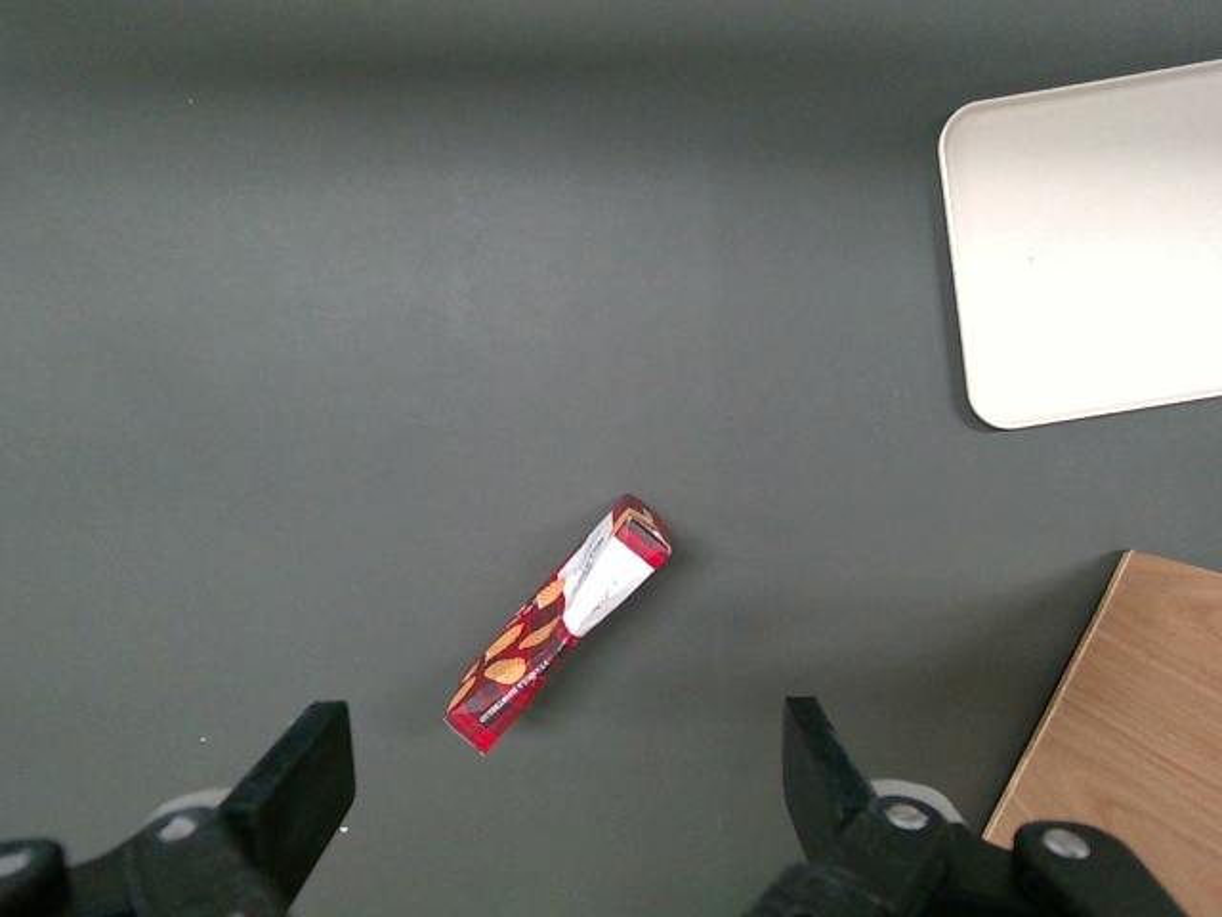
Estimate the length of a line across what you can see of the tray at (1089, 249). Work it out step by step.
Actual span: about 26.8 cm
Edge pixels: (1076, 85), (1115, 413)
Span in the image = sqrt((1115 - 1076)^2 + (413 - 85)^2) = 330 px
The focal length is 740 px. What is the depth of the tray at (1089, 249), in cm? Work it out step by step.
Depth = focal length * actual span / span in the image = 740 * 26.8 / 330 = 60.1 cm
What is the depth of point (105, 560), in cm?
64.9
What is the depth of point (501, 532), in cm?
63.9
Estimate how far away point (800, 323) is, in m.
0.618
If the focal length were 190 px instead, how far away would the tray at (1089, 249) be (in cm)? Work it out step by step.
Depth = focal length * actual span / span in the image = 190 * 26.8 / 330 = 15.4 cm
